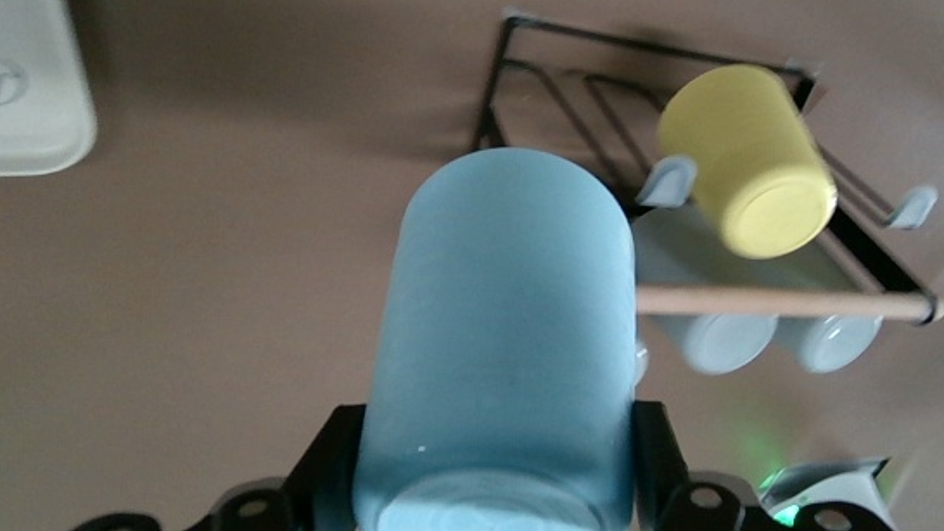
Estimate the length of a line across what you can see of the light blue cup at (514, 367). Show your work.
Physical size: about 5.5 cm
Endpoints: (376, 365), (633, 370)
Size in the image = sqrt((633 - 376)^2 + (370 - 365)^2) = 257 px
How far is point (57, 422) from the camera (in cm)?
47.7
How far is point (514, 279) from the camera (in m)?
0.143
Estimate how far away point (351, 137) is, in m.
0.415
